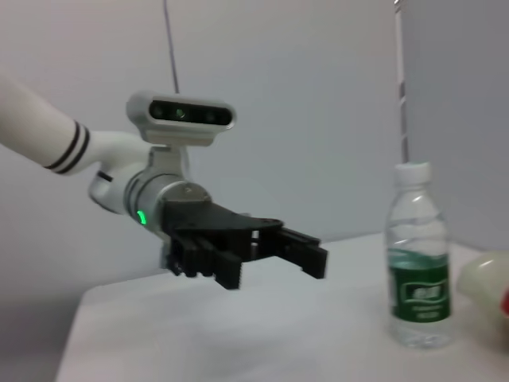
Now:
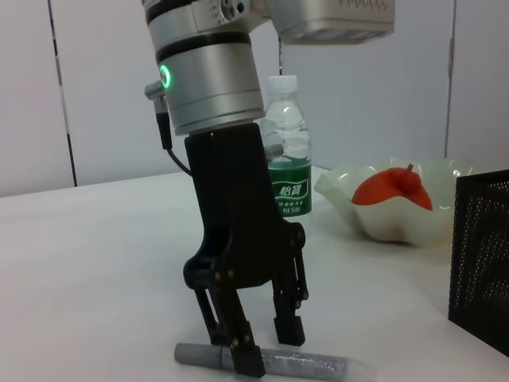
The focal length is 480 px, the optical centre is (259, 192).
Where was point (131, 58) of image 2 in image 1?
[251, 137]
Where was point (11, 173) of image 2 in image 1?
[142, 252]
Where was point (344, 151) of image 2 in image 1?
[484, 226]
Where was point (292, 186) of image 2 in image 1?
[427, 288]
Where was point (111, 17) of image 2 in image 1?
[233, 100]
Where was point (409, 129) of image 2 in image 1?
out of view
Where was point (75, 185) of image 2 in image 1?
hidden
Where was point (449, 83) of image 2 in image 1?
out of view
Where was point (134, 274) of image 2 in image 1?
out of view
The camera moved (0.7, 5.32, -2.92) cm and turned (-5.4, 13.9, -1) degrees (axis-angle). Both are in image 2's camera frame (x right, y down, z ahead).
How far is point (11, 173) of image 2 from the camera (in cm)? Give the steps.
Same point in image 1: (142, 252)
Lens distortion: small
Corrected for the turn = (142, 252) rotated by (5.4, -13.9, 1) degrees = (9, 206)
Disparity in y = 206 − 173 = 33 px
Pixels from centre = 206 − 192 = 14 px
Depth = (focal length × move down − pixels from centre × move ahead) / disparity = (480 × 5.32 − 14 × (-2.92)) / 33 = (2553.6 − (-40.88)) / 33 = 2594.48 / 33 = 78.6 cm
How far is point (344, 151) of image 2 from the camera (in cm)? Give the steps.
Same point in image 1: (484, 226)
Lens distortion: small
Corrected for the turn = (484, 226) rotated by (5.4, -13.9, 1) degrees = (354, 182)
Disparity in y = 182 − 151 = 31 px
Pixels from centre = 182 − 192 = -10 px
Depth = (focal length × move down − pixels from centre × move ahead) / disparity = (480 × 5.32 − (-10) × (-2.92)) / 31 = (2553.6 − 29.2) / 31 = 2524.4 / 31 = 81.4 cm
